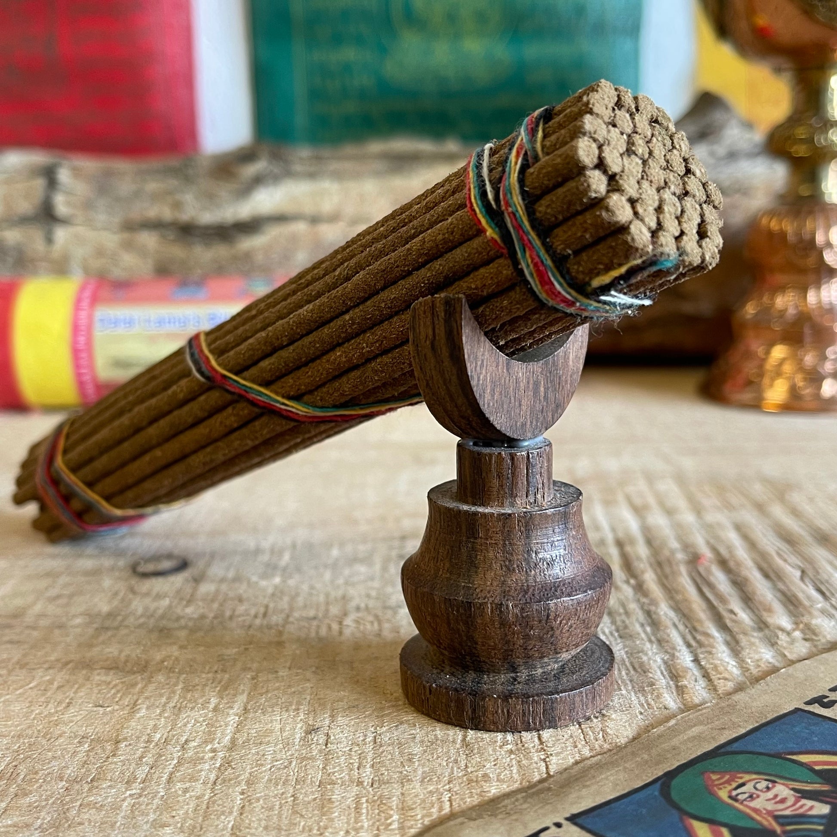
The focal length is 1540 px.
spatial distance the carved wooden stand @ (501, 540) to the bundle of incense stick @ (371, 297) (cm): 4
the bundle of incense stick @ (371, 297) range from camera (cm): 21
closer one (the carved wooden stand @ (501, 540), the spot at pixel (718, 562)): carved wooden stand @ (501, 540)
direct distance the spot at pixel (223, 435)–the spot at pixel (221, 466) (cm): 1
Euclidean the spot at pixel (718, 562)–the spot at pixel (829, 595) (cm): 2
